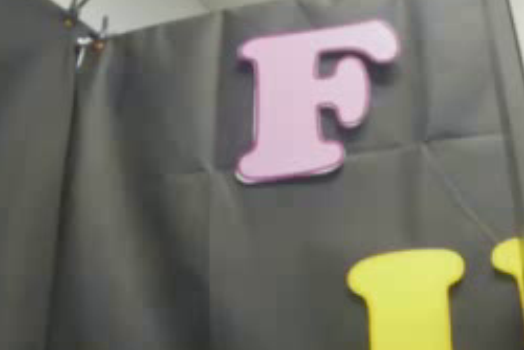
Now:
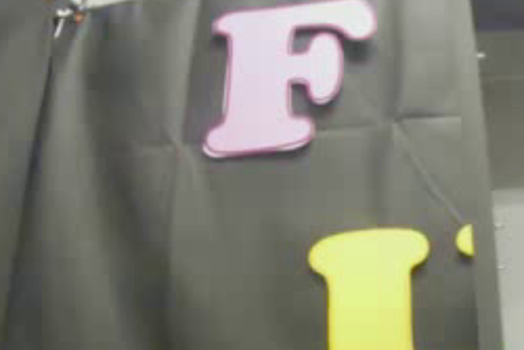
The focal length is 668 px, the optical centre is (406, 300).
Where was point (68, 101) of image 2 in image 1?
[96, 130]
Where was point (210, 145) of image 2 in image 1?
[242, 171]
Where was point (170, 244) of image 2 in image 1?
[209, 269]
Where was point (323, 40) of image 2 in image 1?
[349, 64]
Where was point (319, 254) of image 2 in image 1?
[357, 275]
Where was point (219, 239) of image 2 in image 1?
[256, 264]
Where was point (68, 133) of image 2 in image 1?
[97, 161]
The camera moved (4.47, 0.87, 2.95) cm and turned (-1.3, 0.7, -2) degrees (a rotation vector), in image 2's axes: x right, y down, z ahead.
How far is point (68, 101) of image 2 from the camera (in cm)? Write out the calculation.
Match in image 1: (96, 130)
Lens distortion: too large to triangulate
Depth ≈ 109.2 cm
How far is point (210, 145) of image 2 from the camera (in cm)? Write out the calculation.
Match in image 1: (242, 171)
Lens distortion: too large to triangulate
Depth ≈ 104.3 cm
